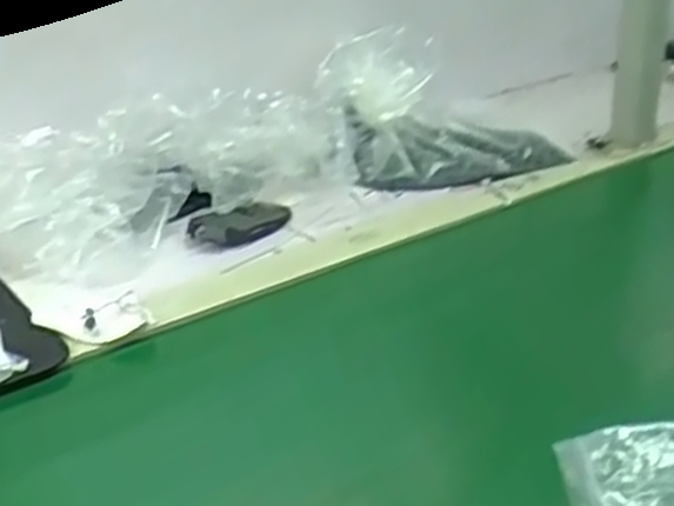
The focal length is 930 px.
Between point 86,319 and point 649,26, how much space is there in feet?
2.41

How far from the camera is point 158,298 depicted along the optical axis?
2.663 ft

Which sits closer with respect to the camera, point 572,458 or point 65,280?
point 572,458

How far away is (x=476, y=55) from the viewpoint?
5.010 ft

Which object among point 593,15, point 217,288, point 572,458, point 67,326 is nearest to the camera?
point 572,458

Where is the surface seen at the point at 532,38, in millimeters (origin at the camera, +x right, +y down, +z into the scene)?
(308, -338, 1464)

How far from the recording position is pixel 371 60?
1.06m

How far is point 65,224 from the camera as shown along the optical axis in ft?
2.91

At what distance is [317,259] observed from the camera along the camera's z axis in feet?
2.88

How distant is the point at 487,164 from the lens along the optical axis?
102.8 cm

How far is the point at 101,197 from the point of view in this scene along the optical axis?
2.907 feet

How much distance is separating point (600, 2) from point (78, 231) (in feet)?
2.78

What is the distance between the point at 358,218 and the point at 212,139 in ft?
0.55

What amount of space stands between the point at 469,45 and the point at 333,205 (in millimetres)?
659

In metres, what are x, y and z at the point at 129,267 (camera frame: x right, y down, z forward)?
(-0.189, 0.013, 0.858)

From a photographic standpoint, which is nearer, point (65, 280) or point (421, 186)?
point (65, 280)

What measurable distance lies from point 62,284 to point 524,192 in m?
0.48

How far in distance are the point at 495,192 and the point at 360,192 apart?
14.7 centimetres

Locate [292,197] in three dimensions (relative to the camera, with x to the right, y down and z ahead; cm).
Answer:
(-4.8, -6.0, 100.8)

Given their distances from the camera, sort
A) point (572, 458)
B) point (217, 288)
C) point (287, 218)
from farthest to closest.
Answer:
point (287, 218) > point (217, 288) > point (572, 458)

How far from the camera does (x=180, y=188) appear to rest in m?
0.92

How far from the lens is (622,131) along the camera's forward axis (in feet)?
3.66
